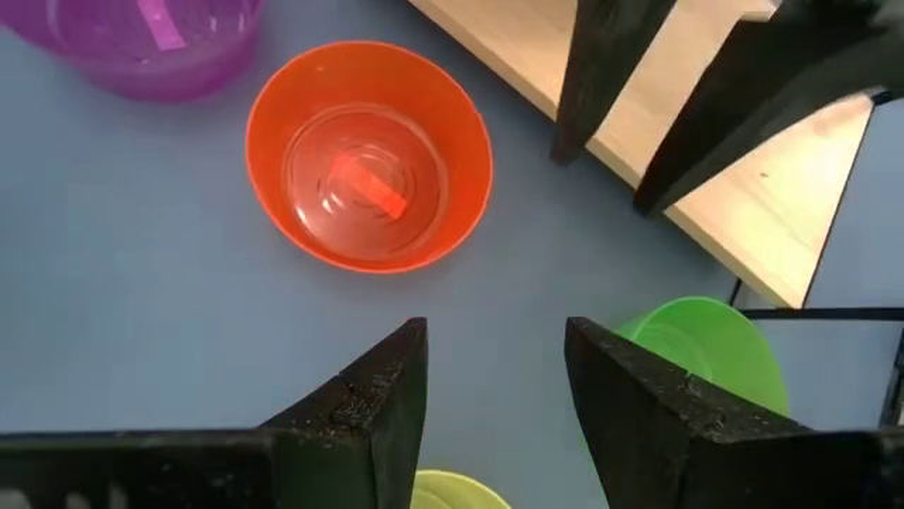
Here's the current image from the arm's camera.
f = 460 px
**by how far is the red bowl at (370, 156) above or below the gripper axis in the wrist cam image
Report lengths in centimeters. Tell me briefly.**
Looks like 2.3 centimetres up.

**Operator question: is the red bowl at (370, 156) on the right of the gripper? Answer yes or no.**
no

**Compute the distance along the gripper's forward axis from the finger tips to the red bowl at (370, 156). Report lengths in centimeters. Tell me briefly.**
Roughly 16.4 centimetres ahead of the tips.

